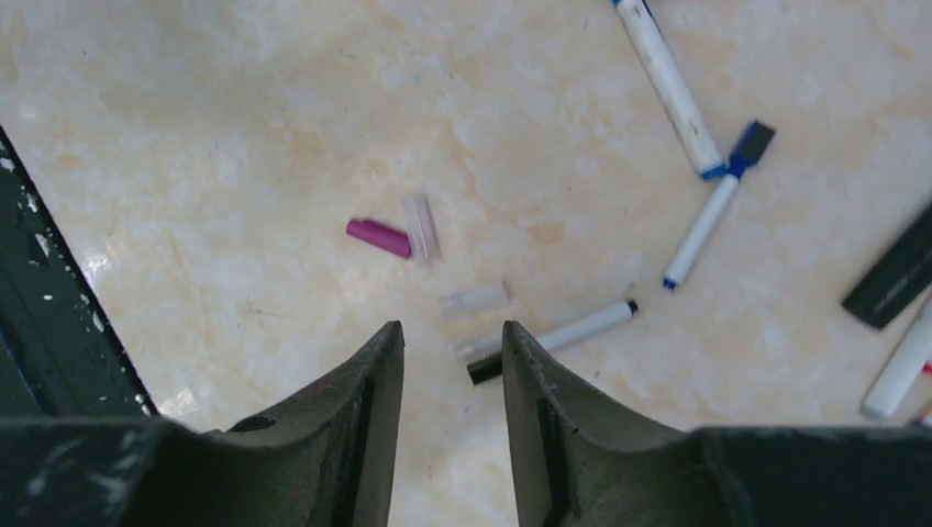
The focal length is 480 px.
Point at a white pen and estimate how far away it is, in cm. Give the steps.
Location: (758, 134)
Opposite edges: (664, 285), (764, 125)
Size in the image = √((764 - 664)² + (285 - 125)²) = 189 px
True size ≈ 10.3 cm
Distance = focal length · true size / size in the image = 480 · 10.3 / 189 = 26.2 cm
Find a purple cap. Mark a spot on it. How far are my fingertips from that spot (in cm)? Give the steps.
Where the fingertips would meet: at (453, 332), depth ≈ 14.9 cm
Purple cap: at (364, 230), depth ≈ 28.6 cm
Forward = object depth - fingertip depth = 28.6 - 14.9 = 13.7 cm
Right of the fingertips ≈ -5.7 cm
Down from the fingertips ≈ -4.3 cm
Total distance = √(forward² + right² + down²) = √(13.7² + (-5.7)² + (-4.3)²) = 15.4 cm
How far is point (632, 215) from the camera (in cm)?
27.8
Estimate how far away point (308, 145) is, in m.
0.299
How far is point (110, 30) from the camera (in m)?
0.313
